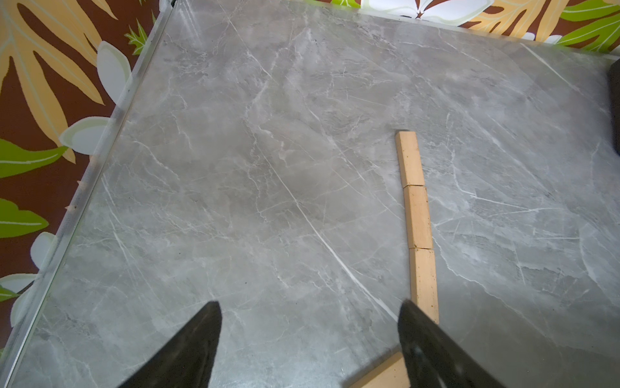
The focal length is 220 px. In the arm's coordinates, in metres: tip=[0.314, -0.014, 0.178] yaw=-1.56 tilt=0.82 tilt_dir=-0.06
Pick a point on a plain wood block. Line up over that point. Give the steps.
Plain wood block: at (423, 270)
Spot straight below the gripper: (297, 290)
Gap right in the image ≈ 0.148 m
Gap up in the image ≈ 0.021 m
Image right, in the arm's axes = (cos(yaw), sin(yaw)) = (cos(-1.56), sin(-1.56)) = (0.011, -1.000)
Image up, in the arm's axes = (-sin(yaw), cos(yaw)) = (1.000, 0.011)
Move = gap right × image right + gap up × image up = 0.148 × (0.011, -1.000) + 0.021 × (1.000, 0.011) = (0.023, -0.148) m
New position = tip + move = (0.314, -0.014) + (0.023, -0.148) = (0.337, -0.162) m
Length of the move = √(0.023² + (-0.148)²) = 0.150 m
Already lined up (within 0.02 m)? 0.150 ≥ 0.02, so no
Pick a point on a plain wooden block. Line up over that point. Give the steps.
Plain wooden block: at (408, 150)
Spot straight below the gripper: (297, 290)
Gap right in the image ≈ 0.150 m
Gap up in the image ≈ 0.168 m
Image right, in the arm's axes = (cos(yaw), sin(yaw)) = (cos(-1.56), sin(-1.56)) = (0.011, -1.000)
Image up, in the arm's axes = (-sin(yaw), cos(yaw)) = (1.000, 0.011)
Move = gap right × image right + gap up × image up = 0.150 × (0.011, -1.000) + 0.168 × (1.000, 0.011) = (0.170, -0.148) m
New position = tip + move = (0.314, -0.014) + (0.170, -0.148) = (0.484, -0.162) m
Length of the move = √(0.170² + (-0.148)²) = 0.225 m
Already lined up (within 0.02 m)? 0.225 ≥ 0.02, so no
